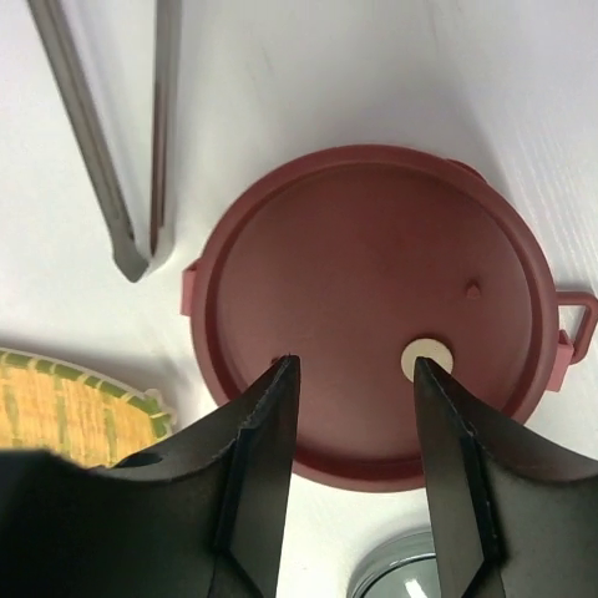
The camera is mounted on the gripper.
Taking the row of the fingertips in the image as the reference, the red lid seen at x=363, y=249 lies above it.
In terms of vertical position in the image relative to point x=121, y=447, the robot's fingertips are further up.
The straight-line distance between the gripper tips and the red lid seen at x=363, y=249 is 53 mm.
